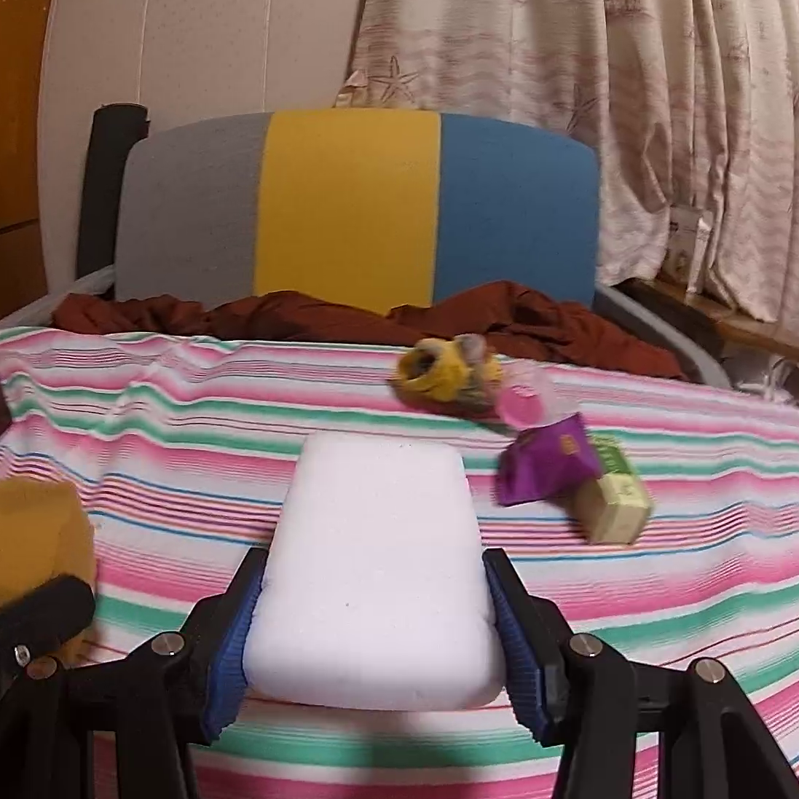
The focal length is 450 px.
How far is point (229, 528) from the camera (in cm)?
20.9
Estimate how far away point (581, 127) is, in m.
0.846
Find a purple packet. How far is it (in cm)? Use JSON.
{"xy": [545, 467], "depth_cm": 23.5}
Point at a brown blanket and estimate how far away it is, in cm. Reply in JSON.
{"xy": [494, 323], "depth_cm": 54.7}
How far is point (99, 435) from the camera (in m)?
0.265
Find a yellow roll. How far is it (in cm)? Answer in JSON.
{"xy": [443, 369], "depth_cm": 29.9}
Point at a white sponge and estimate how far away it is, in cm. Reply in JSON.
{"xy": [376, 569], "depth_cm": 10.4}
